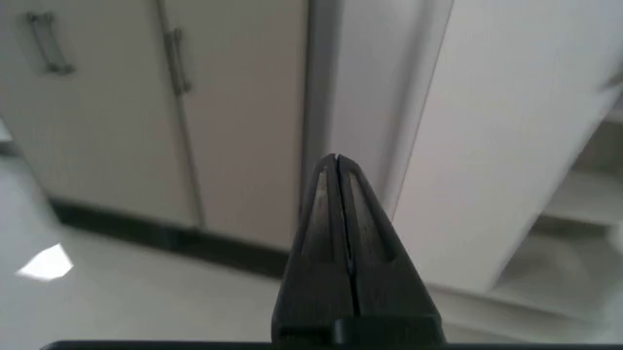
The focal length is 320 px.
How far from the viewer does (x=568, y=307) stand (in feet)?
1.46

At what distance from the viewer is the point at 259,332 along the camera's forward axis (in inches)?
20.18
